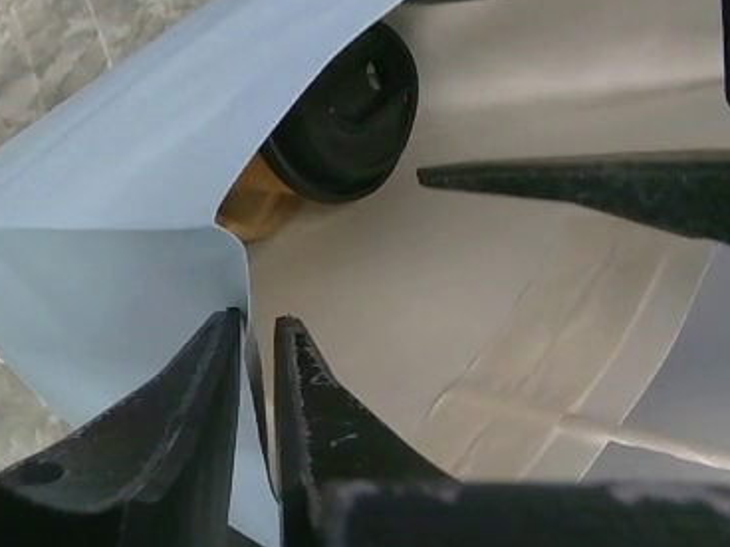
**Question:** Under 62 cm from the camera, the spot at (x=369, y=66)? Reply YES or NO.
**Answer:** YES

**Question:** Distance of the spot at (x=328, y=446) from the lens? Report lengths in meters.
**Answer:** 0.085 m

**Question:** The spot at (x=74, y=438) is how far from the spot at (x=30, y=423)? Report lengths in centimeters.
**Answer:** 30.5 cm

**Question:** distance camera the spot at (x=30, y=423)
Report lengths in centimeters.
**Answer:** 35.7 cm

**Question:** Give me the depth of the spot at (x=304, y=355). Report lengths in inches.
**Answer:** 4.7 in

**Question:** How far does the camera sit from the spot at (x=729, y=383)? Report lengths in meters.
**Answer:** 0.666 m

